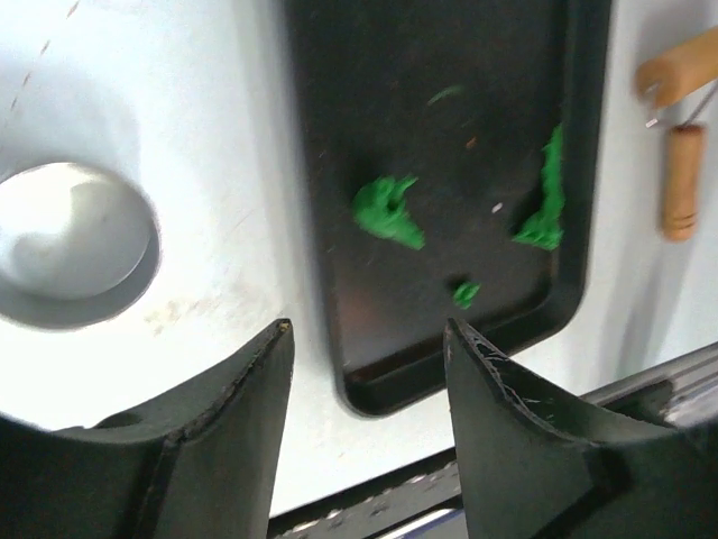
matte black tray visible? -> yes
